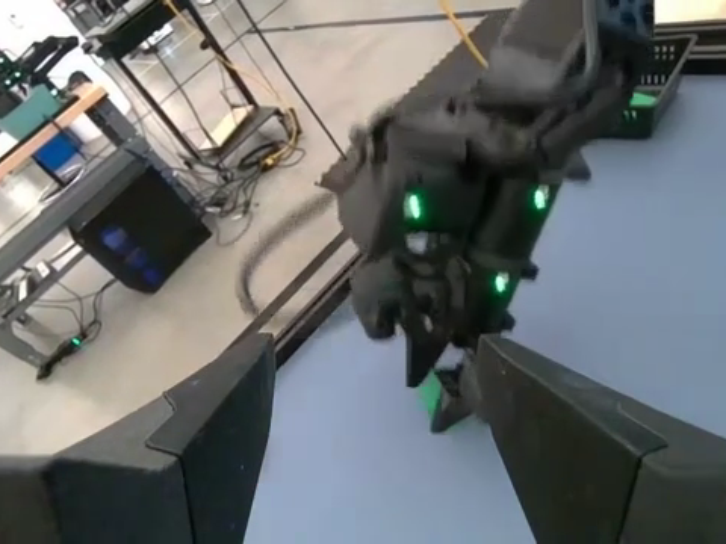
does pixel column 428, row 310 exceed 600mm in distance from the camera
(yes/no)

No

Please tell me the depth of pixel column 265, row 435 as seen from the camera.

I'd estimate 95mm.

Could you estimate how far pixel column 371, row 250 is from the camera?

About 269mm.

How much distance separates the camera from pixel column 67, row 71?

Roughly 2473mm.

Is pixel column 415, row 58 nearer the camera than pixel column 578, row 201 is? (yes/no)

No

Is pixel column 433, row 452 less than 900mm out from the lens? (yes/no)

Yes

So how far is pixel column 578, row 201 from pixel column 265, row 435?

Close to 486mm.

